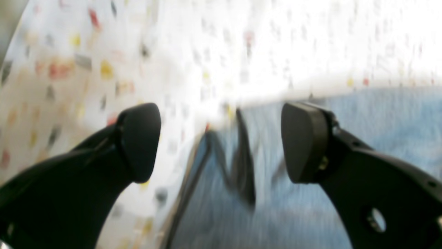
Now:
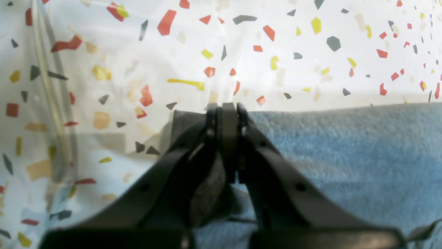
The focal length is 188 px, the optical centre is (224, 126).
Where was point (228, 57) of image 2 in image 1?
out of view
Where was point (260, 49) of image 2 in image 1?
out of view
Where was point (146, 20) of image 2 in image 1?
out of view
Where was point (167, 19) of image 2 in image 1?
out of view
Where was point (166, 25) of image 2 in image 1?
out of view
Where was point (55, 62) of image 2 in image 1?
out of view
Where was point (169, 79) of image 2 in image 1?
out of view
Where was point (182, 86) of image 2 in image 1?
out of view
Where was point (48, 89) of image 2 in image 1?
out of view
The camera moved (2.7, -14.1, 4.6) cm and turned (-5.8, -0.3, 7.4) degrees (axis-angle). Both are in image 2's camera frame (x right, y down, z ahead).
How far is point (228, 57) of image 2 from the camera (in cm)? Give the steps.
In image 1: out of view, so can't triangulate
Estimated depth ~ 15.7 cm
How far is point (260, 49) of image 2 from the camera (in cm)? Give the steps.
In image 1: out of view, so can't triangulate
Estimated depth ~ 16.3 cm
